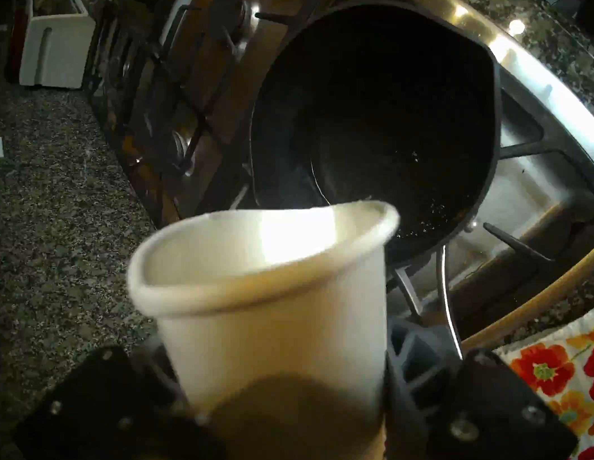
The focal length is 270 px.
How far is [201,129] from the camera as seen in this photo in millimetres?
364

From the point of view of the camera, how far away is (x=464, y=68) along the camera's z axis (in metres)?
0.128

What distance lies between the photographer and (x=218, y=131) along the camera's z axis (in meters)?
0.345

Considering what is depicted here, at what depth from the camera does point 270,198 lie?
201mm

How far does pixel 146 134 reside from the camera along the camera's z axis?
46.3 centimetres

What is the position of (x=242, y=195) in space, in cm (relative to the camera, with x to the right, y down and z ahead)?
(-6.8, -4.4, 34.4)

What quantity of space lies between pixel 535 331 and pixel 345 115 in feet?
0.822

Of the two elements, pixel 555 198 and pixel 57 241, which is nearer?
pixel 555 198

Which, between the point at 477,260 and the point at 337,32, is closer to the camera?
the point at 337,32

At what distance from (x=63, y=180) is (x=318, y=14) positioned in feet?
2.012

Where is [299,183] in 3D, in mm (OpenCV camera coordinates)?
(3, -40, 232)

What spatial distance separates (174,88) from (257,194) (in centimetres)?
30.9

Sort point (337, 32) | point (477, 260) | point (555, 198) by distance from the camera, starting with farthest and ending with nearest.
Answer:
point (477, 260) > point (555, 198) > point (337, 32)

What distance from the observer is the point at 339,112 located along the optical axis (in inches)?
8.72

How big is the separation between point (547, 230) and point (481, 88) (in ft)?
0.485

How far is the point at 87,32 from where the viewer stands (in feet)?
1.895

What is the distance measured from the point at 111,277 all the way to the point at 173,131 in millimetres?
273

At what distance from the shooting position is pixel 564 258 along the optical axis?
168mm

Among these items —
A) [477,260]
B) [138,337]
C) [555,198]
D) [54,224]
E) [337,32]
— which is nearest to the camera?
[337,32]

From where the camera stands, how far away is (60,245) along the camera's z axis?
42.0cm

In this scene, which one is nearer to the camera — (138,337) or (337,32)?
(337,32)

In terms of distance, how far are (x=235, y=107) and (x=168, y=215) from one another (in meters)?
0.235

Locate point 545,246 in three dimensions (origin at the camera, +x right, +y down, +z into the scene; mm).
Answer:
(196, 12, 186)
